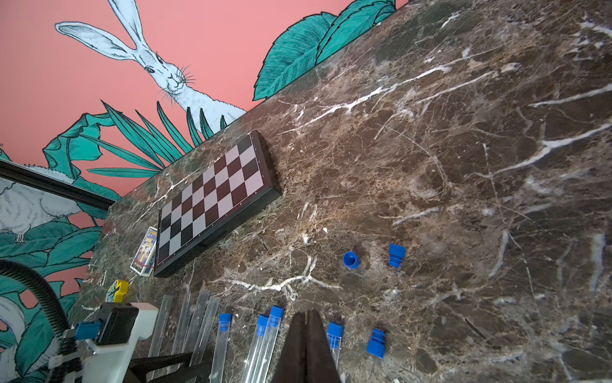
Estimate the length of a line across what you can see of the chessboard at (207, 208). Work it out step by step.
Actual size ~ 28.1 cm
Endpoints: (156, 248), (271, 159)
Size in pixels = sqrt((271 - 156)**2 + (248 - 159)**2) = 145 px
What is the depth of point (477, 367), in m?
0.17
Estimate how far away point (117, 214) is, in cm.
66.4
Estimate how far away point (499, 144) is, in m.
0.22
